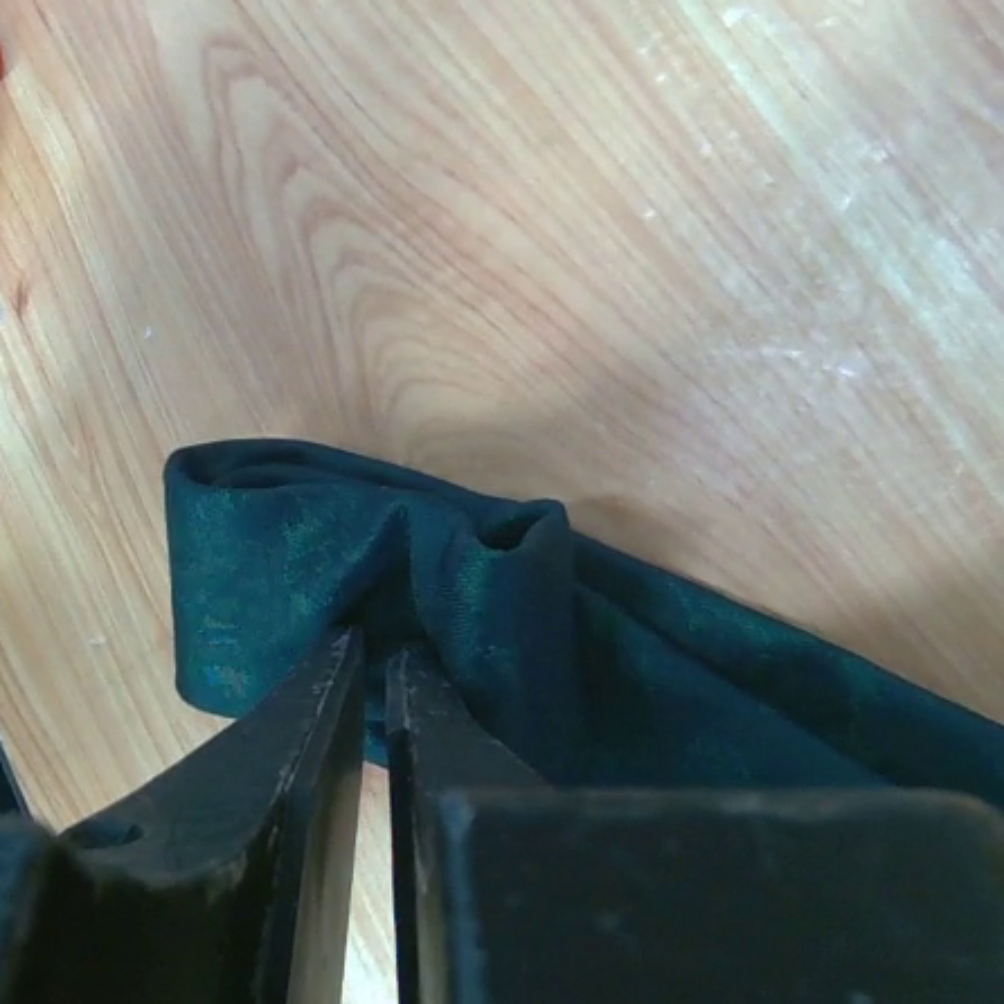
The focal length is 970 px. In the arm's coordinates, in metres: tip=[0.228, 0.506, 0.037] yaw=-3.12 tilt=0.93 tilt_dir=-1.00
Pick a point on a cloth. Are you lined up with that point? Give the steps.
Cloth: pixel (644, 687)
Where the gripper would land if lowered vertically: (445, 628)
Error right in the picture ≈ 0.041 m
Error up in the picture ≈ -0.001 m
Picture right, in the arm's axes = (cos(yaw), sin(yaw)) = (cos(-3.12), sin(-3.12)) = (-1.000, -0.022)
Picture up, in the arm's axes = (-sin(yaw), cos(yaw)) = (0.022, -1.000)
Move = error right × picture right + error up × picture up = 0.041 × (-1.000, -0.022) + (-0.001) × (0.022, -1.000) = (-0.041, 0.000) m
Goal = tip + move = (0.228, 0.506) + (-0.041, 0.000) = (0.187, 0.506) m
Length of the move = √((-0.041)² + 0.000²) = 0.041 m
Lined up (within 0.02 m)? 0.041 ≥ 0.02, so no
